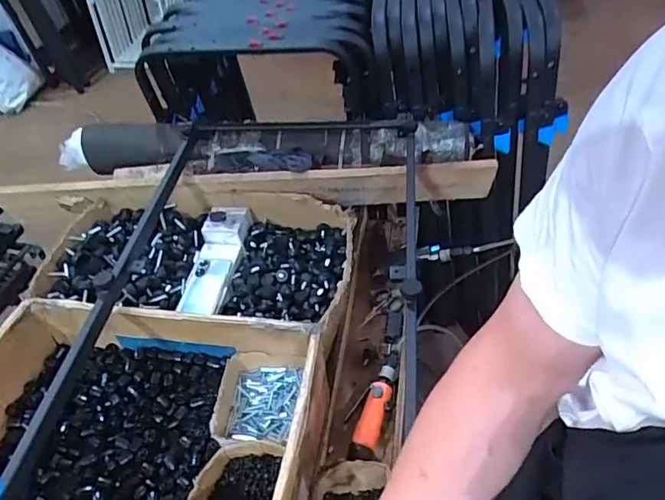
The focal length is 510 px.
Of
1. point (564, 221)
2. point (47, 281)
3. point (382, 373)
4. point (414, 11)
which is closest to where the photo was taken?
point (564, 221)

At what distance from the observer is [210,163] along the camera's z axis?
1227 millimetres

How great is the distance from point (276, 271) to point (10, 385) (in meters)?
0.49

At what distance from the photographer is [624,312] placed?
29.0 centimetres

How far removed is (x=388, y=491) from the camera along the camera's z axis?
0.46 meters

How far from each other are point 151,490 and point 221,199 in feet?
1.94

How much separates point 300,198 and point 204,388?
43.3 centimetres

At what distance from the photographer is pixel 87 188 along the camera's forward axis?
1.16 m

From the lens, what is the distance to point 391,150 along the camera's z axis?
1132mm

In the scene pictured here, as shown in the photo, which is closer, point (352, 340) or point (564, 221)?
point (564, 221)

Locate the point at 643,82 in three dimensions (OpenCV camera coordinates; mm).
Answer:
(161, -87, 266)

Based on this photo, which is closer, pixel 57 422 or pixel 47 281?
pixel 57 422

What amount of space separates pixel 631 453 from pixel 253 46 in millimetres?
1060

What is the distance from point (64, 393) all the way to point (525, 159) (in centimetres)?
101.2

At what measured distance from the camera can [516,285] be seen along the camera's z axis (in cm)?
42.3

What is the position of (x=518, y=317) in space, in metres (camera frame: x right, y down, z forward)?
(0.151, 0.054, 0.416)

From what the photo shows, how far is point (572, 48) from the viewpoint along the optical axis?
3.368 ft

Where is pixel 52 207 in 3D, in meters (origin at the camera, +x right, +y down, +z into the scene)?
(-0.649, -0.099, 1.189)

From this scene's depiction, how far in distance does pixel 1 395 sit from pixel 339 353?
1.865 feet

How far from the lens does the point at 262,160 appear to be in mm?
1111

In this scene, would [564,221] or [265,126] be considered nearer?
[564,221]

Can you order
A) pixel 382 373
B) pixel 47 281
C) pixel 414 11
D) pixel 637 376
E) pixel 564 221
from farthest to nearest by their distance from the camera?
pixel 47 281, pixel 382 373, pixel 414 11, pixel 564 221, pixel 637 376

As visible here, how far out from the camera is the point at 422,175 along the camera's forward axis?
1069 mm
